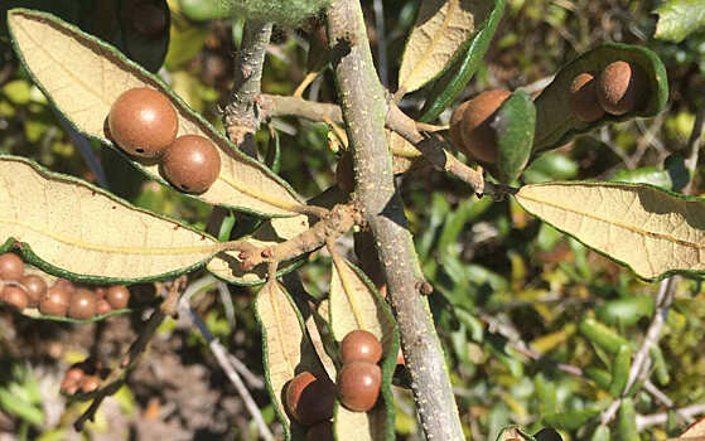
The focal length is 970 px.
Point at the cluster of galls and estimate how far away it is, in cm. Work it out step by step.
Position in the image: (160, 140)
Endpoints: (116, 100), (213, 182)
Span in pixels = sqrt((213 - 116)^2 + (182 - 100)^2) = 127 px
Real span: about 1.5 cm
Depth = focal length * real span / span in pixels = 970 * 1.5 / 127 = 11.5 cm
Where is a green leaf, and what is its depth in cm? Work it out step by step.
Position in the image: (120, 74)
Endpoints: (9, 22), (304, 228)
Span in pixels = sqrt((304 - 9)^2 + (228 - 22)^2) = 360 px
Real span: about 4.1 cm
Depth = focal length * real span / span in pixels = 970 * 4.1 / 360 = 11.0 cm
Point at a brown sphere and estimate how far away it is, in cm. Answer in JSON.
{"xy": [482, 126], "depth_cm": 9.6}
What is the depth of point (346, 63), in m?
0.112
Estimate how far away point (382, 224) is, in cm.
11.6
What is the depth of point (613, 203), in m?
0.113
